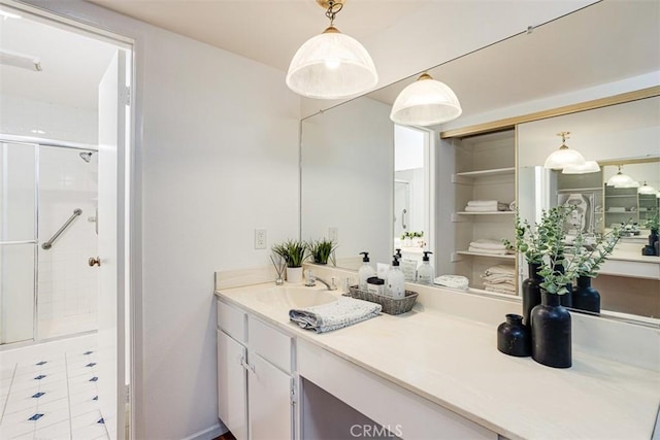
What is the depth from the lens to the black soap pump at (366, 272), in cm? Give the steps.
Opposite edges: (367, 251), (362, 289)
Actual size parallel to the image plane ≈ 19.1 cm
Size in the image = √((367 - 362)² + (289 - 251)²) = 38 px
Focal length ≈ 310 px
Distance from the camera = focal length × actual size / size in the image = 310 × 19.1 / 38 = 155.8 cm
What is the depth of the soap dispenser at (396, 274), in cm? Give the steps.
Opposite edges: (395, 254), (395, 299)
Actual size parallel to the image plane ≈ 19.6 cm
Size in the image = 299 - 254 = 45 px
Distance from the camera = focal length × actual size / size in the image = 310 × 19.6 / 45 = 135.0 cm
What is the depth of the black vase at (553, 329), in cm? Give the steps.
Opposite edges: (550, 292), (551, 367)
Actual size parallel to the image plane ≈ 20.6 cm
Size in the image = √((551 - 550)² + (367 - 292)²) = 75 px
Distance from the camera = focal length × actual size / size in the image = 310 × 20.6 / 75 = 85.1 cm
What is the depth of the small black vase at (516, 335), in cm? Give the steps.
Opposite edges: (514, 313), (514, 356)
Actual size parallel to the image plane ≈ 12.8 cm
Size in the image = 356 - 313 = 43 px
Distance from the camera = focal length × actual size / size in the image = 310 × 12.8 / 43 = 92.3 cm
